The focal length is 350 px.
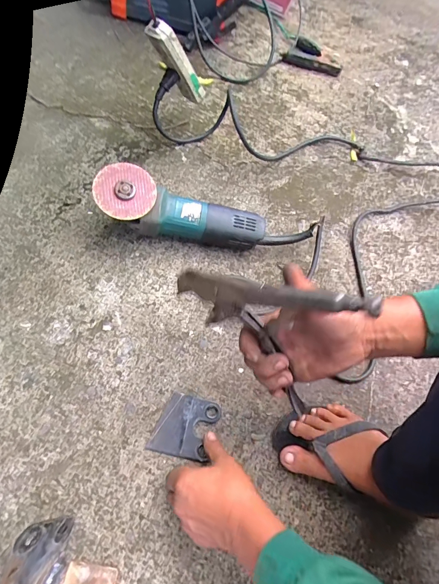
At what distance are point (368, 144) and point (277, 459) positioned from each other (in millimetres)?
711

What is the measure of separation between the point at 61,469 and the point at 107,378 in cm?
12.6

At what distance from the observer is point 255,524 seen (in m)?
0.354

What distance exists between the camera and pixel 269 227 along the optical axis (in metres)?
0.656

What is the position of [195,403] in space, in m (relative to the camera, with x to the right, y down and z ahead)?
(-0.036, 0.162, 0.508)

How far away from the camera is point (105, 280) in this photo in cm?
56.2

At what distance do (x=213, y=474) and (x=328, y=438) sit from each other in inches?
7.05

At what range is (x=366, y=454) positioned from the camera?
0.473 meters

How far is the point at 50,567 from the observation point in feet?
1.311

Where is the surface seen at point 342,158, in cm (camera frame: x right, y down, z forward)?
(27.6, -29.9, 78.0)

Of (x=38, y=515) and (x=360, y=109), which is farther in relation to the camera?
(x=360, y=109)

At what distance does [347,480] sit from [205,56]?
3.063 feet

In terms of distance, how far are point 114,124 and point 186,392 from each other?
0.533 meters

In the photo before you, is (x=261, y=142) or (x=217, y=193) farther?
(x=261, y=142)

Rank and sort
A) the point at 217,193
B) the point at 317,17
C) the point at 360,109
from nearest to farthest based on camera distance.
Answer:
the point at 217,193 → the point at 360,109 → the point at 317,17

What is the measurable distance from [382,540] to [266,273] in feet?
1.416

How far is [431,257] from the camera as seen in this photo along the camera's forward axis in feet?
2.312

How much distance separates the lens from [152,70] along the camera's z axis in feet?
2.557

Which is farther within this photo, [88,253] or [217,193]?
[217,193]

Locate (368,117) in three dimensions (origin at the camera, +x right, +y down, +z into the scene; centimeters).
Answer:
(37.5, -43.9, 87.6)

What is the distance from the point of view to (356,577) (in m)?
0.296

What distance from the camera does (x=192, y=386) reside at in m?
0.524

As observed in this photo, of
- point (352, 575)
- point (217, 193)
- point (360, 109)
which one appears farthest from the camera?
point (360, 109)
